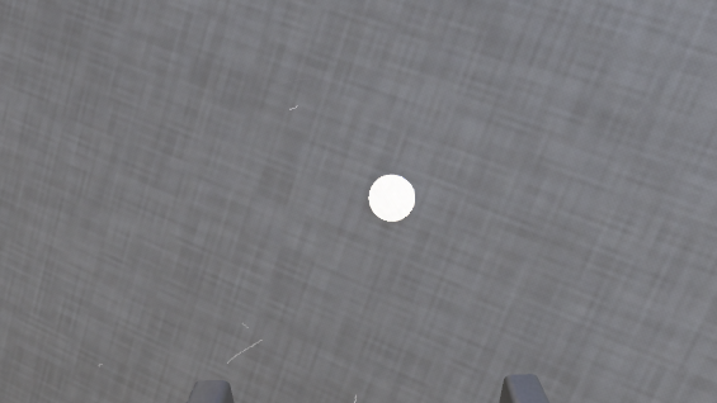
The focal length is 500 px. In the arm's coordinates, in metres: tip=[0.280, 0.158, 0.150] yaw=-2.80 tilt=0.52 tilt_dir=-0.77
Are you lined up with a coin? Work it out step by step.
Coin: pixel (391, 198)
Going straight down, the gripper lands at: (414, 316)
Error right in the picture ≈ -0.009 m
Error up in the picture ≈ 0.048 m
Picture right, in the arm's axes = (cos(yaw), sin(yaw)) = (cos(-2.80), sin(-2.80)) = (-0.942, -0.335)
Picture up, in the arm's axes = (-sin(yaw), cos(yaw)) = (0.335, -0.942)
Move = error right × picture right + error up × picture up = -0.009 × (-0.942, -0.335) + 0.048 × (0.335, -0.942) = (0.025, -0.042) m
Target = tip + move = (0.280, 0.158) + (0.025, -0.042) = (0.305, 0.116) m
Length of the move = √(0.025² + (-0.042)²) = 0.049 m
Lined up (within 0.02 m)? 0.049 ≥ 0.02, so no
